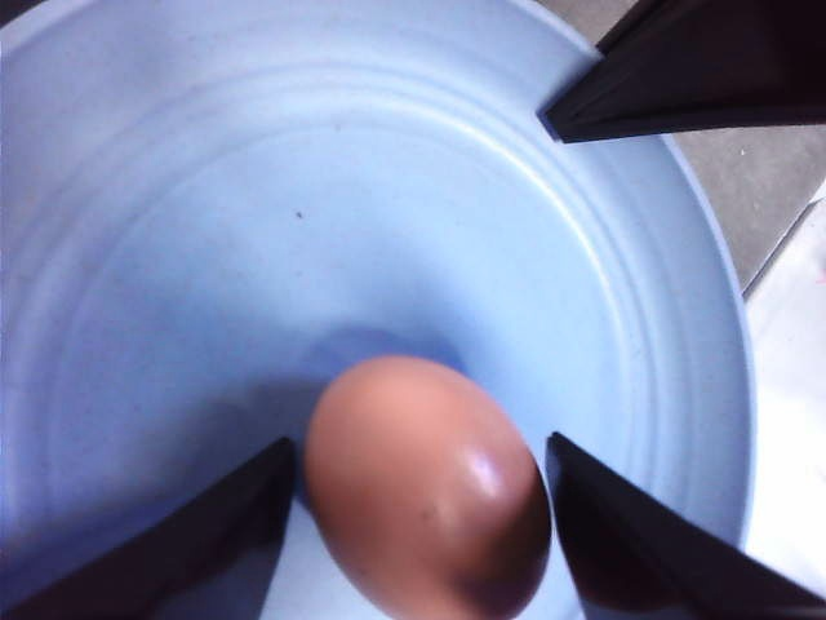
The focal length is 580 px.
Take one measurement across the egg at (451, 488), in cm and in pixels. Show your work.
Real span: about 4.7 cm
Edge pixels: (306, 488), (543, 488)
Span in pixels = 543 - 306 = 237 px
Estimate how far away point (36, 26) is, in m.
0.10
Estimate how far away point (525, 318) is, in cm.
17.1
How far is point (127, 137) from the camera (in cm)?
12.3
